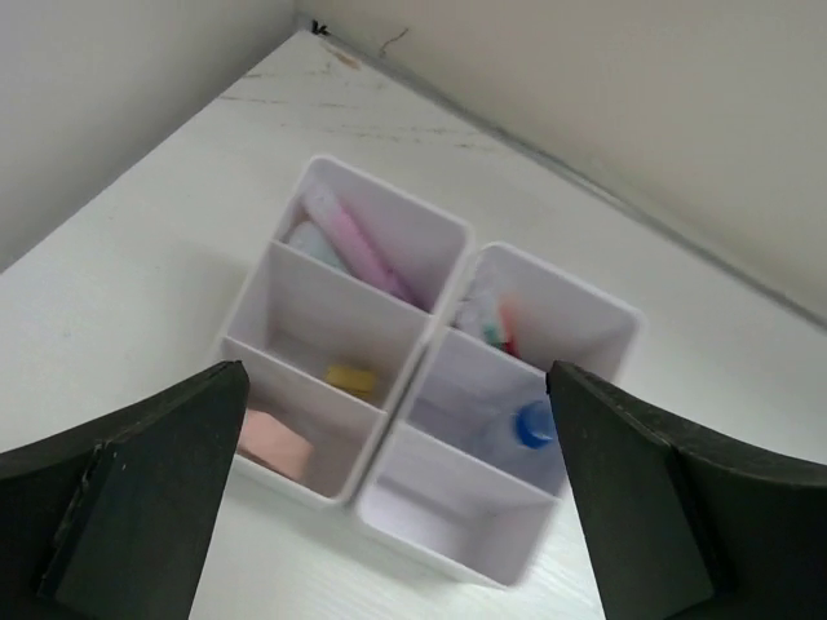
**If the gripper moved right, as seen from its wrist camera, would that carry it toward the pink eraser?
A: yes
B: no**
B

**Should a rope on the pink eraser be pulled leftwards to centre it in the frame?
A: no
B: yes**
A

